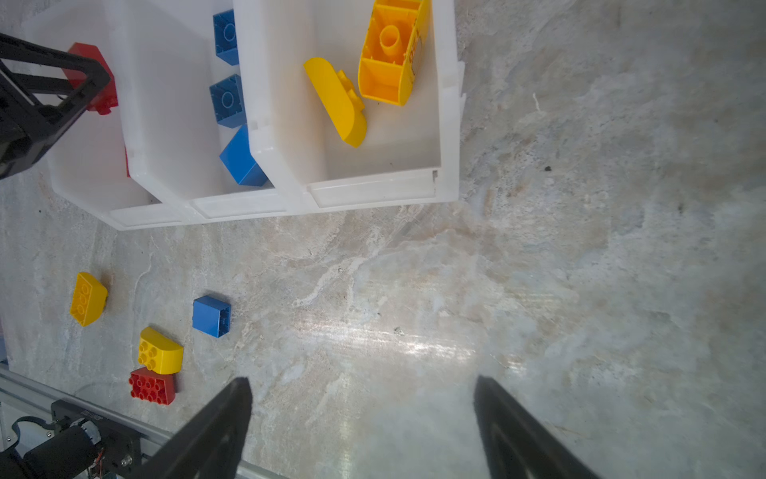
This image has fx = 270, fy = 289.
[request] If you ran np.flipud on the photo, which side would the red lego @ [153, 386] appear on, left or right?
(a) left
(b) right
[reply] a
[request] In the camera image, with column numbers increasing rightward, does the blue brick @ [240, 163] have a larger or smaller column number than the gripper?
(a) smaller
(b) larger
[reply] a
[request] In the unaltered camera image, is the blue brick @ [240, 163] to the right or left of the gripper?
(a) left
(b) right
[reply] a
